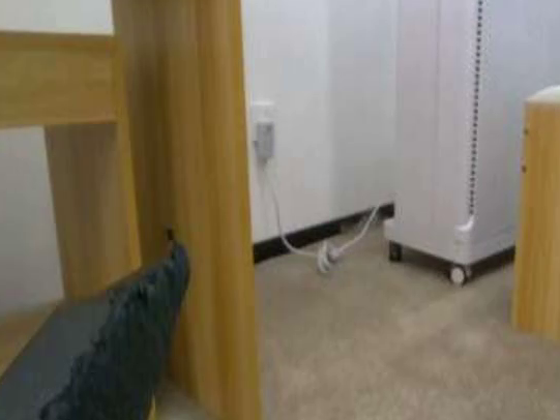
Pixel x=458, y=179 and pixel x=334, y=385: which is further from the camera? -> pixel x=458, y=179
What's the depth of pixel x=278, y=347 in this frame? Report lengths in centimetres. Just the number. -> 110
Tell me the distance between the camera and pixel x=301, y=251. Report lengths in centimetres. Just the number. -> 166
Give me the depth of pixel x=131, y=100. Report lengths in centimetres. Just the number. -> 97
If I'm looking through this camera, how far away is pixel x=163, y=26? Report lengths in centimetres. Just the number. -> 84
Pixel x=228, y=328 — depth? Report lengths in centimetres. Just the number. -> 81
Estimate the distance that separates pixel x=131, y=100 and pixel x=228, y=328. Report lengths in centimetres. Just the number. -> 38
